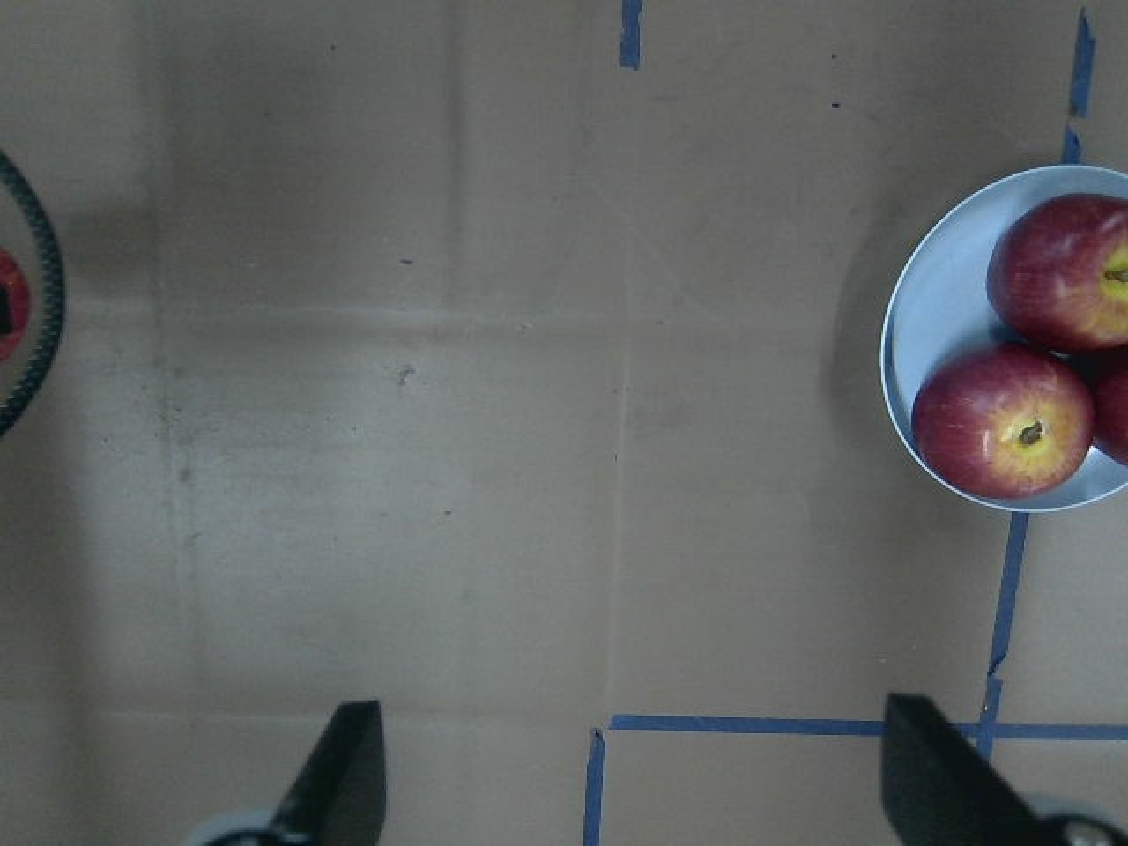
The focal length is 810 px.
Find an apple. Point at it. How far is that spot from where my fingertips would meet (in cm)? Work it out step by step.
Where the fingertips would meet: at (630, 723), depth ≈ 16.0 cm
Apple: at (1005, 413), depth ≈ 38.8 cm
Ahead = object depth − fingertip depth = 38.8 − 16.0 = 22.8 cm
Right of the fingertips ≈ 19.4 cm
Down from the fingertips ≈ -6.2 cm
Total distance = √(ahead² + right² + down²) = √(22.8² + 19.4² + (-6.2)²) = 30.6 cm
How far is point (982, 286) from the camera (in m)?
0.438
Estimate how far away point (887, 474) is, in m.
0.465
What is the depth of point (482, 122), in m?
0.427
